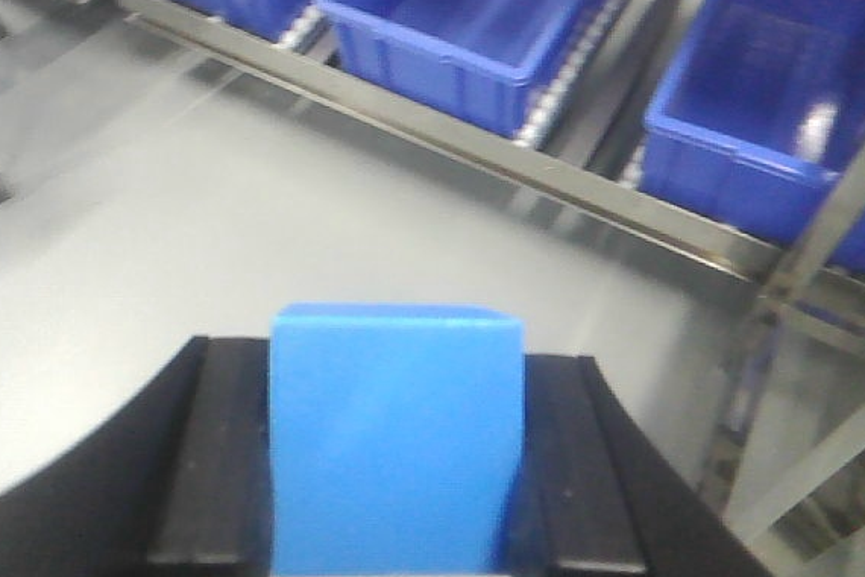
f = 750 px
real distance the large blue bin located at [459, 6] to the blue block located at [395, 401]: 132.4 centimeters
the blue block located at [395, 401]_width: 3.7 centimeters
the blue block located at [395, 401] observed depth: 10.9 centimeters
camera-to-large blue bin located at [459, 6] distance: 134.7 centimeters
